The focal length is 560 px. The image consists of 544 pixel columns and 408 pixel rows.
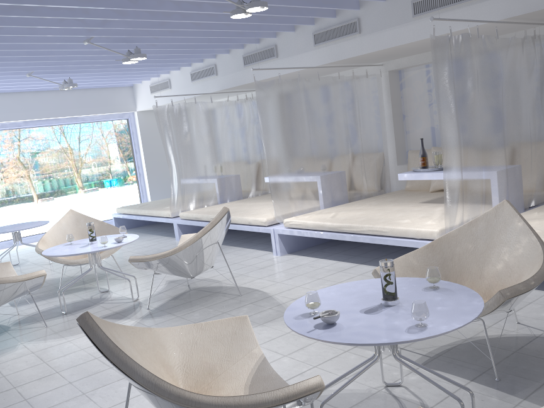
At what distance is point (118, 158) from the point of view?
11980 millimetres

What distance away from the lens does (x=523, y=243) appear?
9.78ft

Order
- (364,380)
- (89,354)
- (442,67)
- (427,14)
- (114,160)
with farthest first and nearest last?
(114,160), (427,14), (442,67), (89,354), (364,380)

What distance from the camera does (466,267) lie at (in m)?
3.23

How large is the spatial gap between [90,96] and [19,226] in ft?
11.1

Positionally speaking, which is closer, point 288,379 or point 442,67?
point 288,379

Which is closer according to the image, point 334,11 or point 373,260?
point 373,260

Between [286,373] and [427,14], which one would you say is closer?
[286,373]

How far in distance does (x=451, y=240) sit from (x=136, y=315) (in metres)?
2.56

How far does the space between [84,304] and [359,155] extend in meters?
3.55

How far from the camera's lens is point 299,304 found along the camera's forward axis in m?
2.49

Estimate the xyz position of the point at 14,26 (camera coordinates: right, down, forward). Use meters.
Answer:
(-2.17, -1.50, 4.78)

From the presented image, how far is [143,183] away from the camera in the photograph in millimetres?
10572

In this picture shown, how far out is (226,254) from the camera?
6398 mm

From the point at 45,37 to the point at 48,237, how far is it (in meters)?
2.01

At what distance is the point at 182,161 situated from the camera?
7774 millimetres

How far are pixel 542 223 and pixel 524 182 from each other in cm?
91

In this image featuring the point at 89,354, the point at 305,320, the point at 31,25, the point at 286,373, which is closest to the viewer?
the point at 305,320

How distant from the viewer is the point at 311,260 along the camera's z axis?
5587 mm

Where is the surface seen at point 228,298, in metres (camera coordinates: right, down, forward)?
(-0.36, 0.78, 4.62)

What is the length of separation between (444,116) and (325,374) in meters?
2.23

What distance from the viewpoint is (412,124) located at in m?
7.00

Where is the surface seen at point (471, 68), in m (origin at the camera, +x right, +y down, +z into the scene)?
(1.53, -1.04, 4.25)
